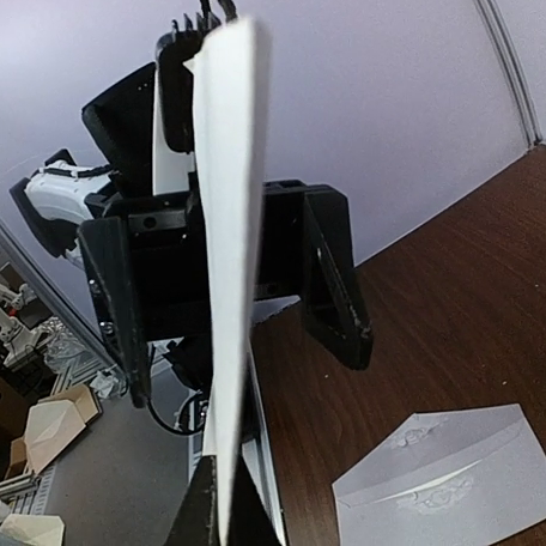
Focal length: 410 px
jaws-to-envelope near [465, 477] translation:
24 cm right, 23 cm down and 13 cm forward
